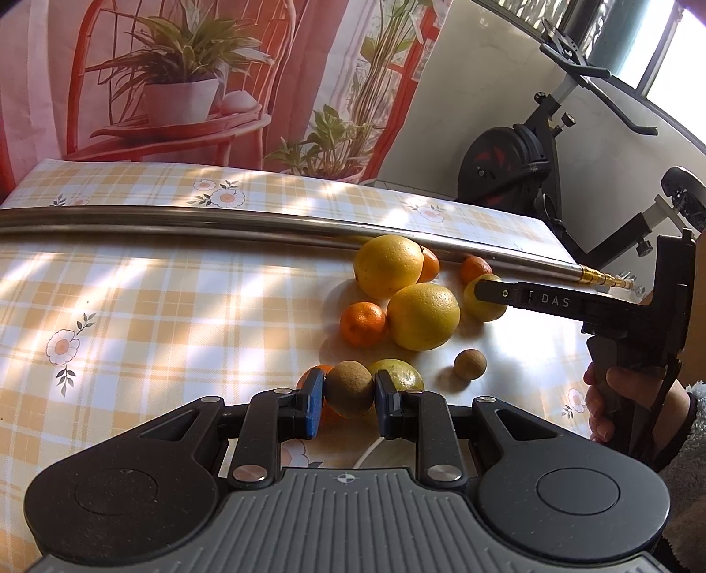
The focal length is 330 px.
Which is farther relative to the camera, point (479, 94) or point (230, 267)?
point (479, 94)

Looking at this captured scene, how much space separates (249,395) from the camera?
0.20 m

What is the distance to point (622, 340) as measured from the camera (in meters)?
0.17

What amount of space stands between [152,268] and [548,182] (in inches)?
46.38

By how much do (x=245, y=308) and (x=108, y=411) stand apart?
132mm

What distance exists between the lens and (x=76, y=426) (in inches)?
5.75

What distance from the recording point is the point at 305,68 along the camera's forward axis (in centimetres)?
56.9

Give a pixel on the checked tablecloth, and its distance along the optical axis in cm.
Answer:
(133, 309), 21.5 cm

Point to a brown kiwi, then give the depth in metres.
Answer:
(349, 389), 0.135 metres

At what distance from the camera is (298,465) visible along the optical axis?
18.4cm

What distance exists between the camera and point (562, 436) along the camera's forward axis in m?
0.06

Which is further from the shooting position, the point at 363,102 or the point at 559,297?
the point at 363,102

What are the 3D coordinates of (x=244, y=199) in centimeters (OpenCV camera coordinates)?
(-11.3, -11.0, 34.2)

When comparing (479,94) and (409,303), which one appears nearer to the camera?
(409,303)

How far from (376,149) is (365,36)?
0.40m

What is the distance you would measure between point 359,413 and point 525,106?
5.415 ft

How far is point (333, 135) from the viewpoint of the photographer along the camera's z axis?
0.78m

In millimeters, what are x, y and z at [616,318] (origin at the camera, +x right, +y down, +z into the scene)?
(182, 14, 168)

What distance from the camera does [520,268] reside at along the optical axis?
39.2cm
